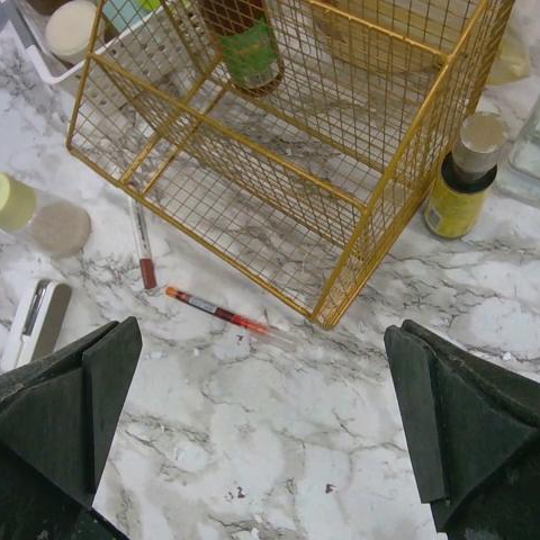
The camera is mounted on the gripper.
**Question:** With the gripper opened to 0.04m, will the silver cap at (480, 143) fit between the fingers? True or false?
**Answer:** true

**Question:** Sanity check: how long is the silver cap at (480, 143) really? A rough figure will do. Tell me briefly.
**Answer:** Probably 0.04m.

**Question:** Estimate the camera's range to the yellow-green lid at (0, 201). A rough figure will do. Tell me briefly.
**Answer:** About 0.39m from the camera.

